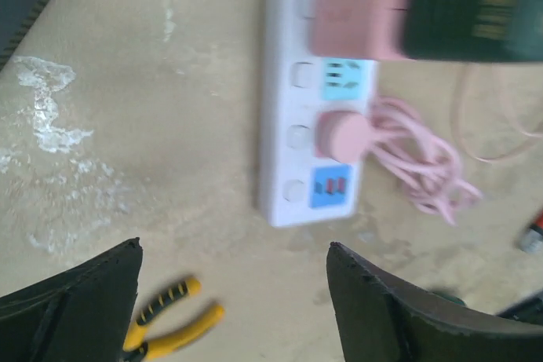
<question>Which way should the gripper drift, right or left, to steer clear of the pink power block near column 356, row 25?</question>
<answer>left</answer>
<question>If a marble started at the pink power block near column 356, row 25 and rolled straight toward the left edge of the photo, would it cross the photo's centre line?</question>
<answer>yes</answer>
